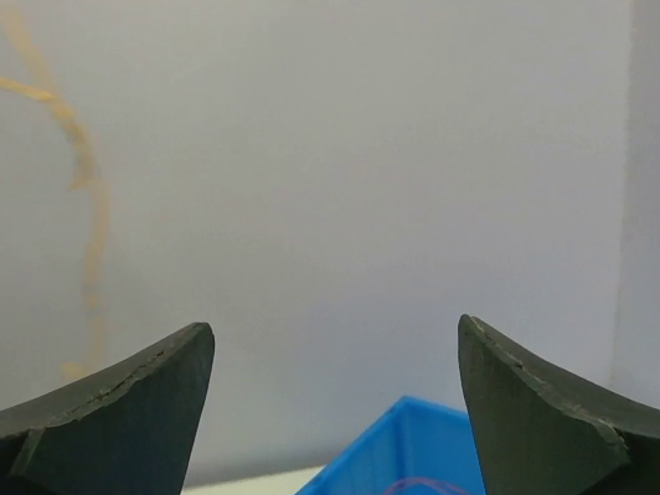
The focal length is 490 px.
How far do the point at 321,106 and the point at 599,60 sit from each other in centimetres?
33.0

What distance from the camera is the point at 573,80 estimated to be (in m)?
0.564

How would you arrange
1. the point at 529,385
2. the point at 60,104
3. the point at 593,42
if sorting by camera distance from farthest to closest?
the point at 593,42, the point at 60,104, the point at 529,385

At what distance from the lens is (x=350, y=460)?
0.476 meters

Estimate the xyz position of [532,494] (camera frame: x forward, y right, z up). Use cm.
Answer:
(8.5, 3.7, -4.5)

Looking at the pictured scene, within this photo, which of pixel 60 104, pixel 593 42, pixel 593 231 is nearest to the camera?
pixel 60 104

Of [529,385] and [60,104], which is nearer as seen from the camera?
[529,385]

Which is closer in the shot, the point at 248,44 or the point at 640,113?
the point at 248,44

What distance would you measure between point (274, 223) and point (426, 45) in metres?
0.258

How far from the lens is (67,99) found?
51.1 centimetres

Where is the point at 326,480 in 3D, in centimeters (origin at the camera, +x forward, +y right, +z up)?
(45.3, -0.3, -22.0)

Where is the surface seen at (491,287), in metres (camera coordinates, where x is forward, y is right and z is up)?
(0.618, 0.207, -0.051)

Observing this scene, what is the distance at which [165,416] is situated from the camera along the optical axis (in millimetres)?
110

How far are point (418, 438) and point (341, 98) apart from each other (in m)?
0.396

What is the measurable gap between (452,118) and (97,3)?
0.383 metres

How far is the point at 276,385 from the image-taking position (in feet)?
2.032

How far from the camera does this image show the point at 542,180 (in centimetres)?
59.0

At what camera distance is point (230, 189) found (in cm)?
55.3

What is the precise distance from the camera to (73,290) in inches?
22.20

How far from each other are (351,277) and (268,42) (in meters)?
0.275

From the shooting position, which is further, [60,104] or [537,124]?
[537,124]

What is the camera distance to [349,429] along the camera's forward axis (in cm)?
64.6

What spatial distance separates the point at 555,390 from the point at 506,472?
1.06 inches
